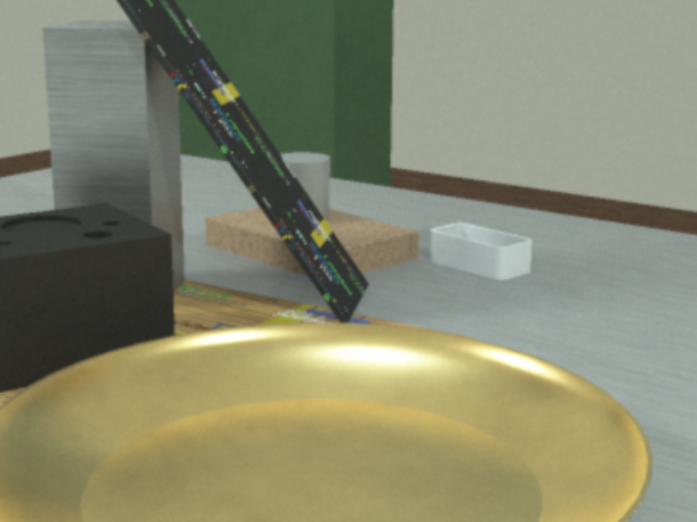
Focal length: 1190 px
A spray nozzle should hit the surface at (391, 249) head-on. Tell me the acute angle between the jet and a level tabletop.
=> 0°
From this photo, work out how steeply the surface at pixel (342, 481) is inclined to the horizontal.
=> 0°
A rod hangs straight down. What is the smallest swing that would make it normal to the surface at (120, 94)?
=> 90°
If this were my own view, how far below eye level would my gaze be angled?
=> 16°
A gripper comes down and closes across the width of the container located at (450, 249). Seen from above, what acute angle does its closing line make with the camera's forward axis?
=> 47°
